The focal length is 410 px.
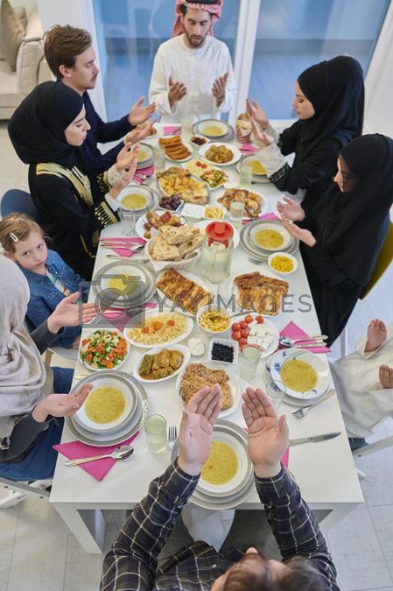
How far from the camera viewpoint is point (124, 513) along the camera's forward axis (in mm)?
2003

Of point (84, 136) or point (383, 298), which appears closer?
point (84, 136)

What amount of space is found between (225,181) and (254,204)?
0.30 metres

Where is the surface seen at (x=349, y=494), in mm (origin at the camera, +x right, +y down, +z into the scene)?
(515, 668, 1356)

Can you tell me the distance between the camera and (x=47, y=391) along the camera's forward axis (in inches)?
65.3

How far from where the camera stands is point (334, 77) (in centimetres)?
221

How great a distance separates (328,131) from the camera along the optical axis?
237cm

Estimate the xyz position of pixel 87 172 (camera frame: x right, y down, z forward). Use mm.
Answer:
(-661, -745, 2457)

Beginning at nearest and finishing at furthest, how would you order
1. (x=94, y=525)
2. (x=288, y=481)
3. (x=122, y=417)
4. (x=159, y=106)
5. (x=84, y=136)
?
1. (x=288, y=481)
2. (x=122, y=417)
3. (x=94, y=525)
4. (x=84, y=136)
5. (x=159, y=106)

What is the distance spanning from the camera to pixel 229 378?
5.25ft

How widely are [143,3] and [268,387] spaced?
4125 millimetres

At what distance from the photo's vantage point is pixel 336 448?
1.45 meters

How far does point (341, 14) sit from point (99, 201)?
3.83 m

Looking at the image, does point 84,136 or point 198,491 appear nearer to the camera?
point 198,491

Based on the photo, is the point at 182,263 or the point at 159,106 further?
the point at 159,106

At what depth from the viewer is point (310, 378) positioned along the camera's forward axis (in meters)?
1.62

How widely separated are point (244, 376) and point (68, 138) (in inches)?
57.9

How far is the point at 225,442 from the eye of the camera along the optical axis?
4.75 ft

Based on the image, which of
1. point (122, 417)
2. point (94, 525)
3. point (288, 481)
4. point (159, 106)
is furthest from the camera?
point (159, 106)

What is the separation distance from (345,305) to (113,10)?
379 centimetres

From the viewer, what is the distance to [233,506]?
1310 mm

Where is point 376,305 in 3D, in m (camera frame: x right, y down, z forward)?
(1.39, 0.07, 3.13)

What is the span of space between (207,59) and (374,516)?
10.7ft
